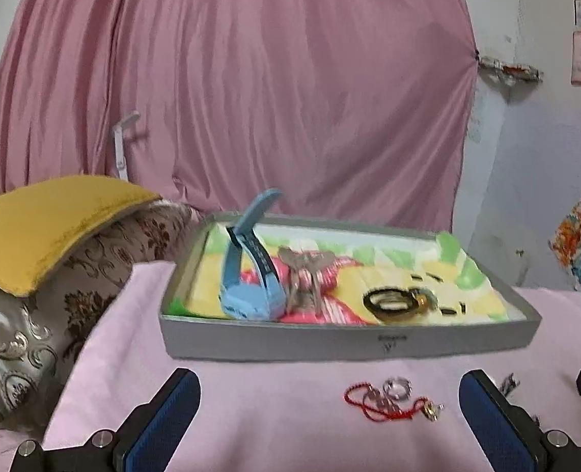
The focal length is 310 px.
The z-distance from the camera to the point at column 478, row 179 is 135.1 cm.
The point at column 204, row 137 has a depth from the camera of 126.2 cm.
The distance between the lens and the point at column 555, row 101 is 88.4 cm.
